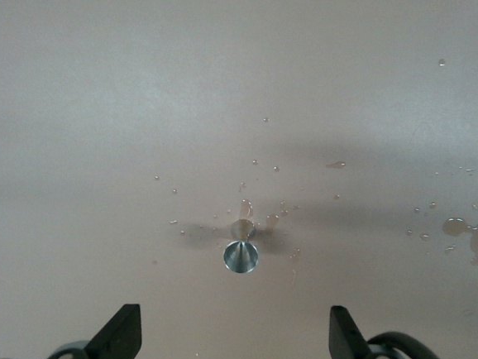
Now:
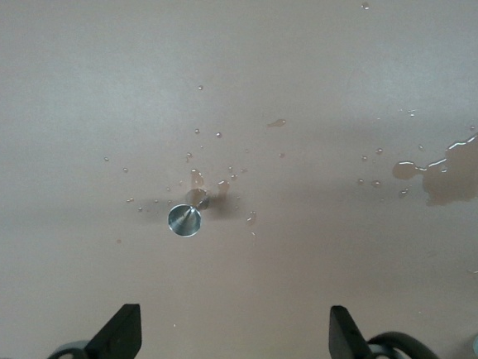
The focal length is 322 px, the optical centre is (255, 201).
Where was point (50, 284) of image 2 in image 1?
[75, 297]
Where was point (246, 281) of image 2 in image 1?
[279, 318]
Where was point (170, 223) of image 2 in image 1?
[225, 259]
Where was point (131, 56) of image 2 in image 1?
[201, 79]
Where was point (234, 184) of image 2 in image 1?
[283, 220]
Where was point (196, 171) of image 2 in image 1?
[246, 202]
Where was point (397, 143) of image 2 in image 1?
[451, 199]
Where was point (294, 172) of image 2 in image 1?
[346, 215]
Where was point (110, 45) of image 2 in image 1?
[181, 65]
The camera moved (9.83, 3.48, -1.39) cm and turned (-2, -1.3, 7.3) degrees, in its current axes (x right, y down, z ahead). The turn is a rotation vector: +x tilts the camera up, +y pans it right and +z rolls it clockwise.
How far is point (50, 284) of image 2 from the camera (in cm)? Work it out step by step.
Same point in image 1: (75, 297)
Lens distortion: small
Corrected for the turn = (75, 297) rotated by (2, 1.3, -7.3) degrees = (99, 305)
Disparity in x = 99 - 50 = 49 px
Pixels from centre = 99 - 255 = -156 px
Depth = (focal length * move right - pixels from centre * move ahead) / disparity = (322 * 9.83 - (-156) * (-1.39)) / 49 = (3165.26 - 216.84) / 49 = 2948.42 / 49 = 60.2 cm
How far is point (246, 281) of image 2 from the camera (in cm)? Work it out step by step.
Same point in image 1: (279, 318)
Lens distortion: small
Corrected for the turn = (279, 318) rotated by (2, 1.3, -7.3) degrees = (300, 301)
Disparity in x = 300 - 246 = 54 px
Pixels from centre = 300 - 255 = 45 px
Depth = (focal length * move right - pixels from centre * move ahead) / disparity = (322 * 9.83 - 45 * (-1.39)) / 54 = (3165.26 - (-62.55)) / 54 = 3227.81 / 54 = 59.8 cm
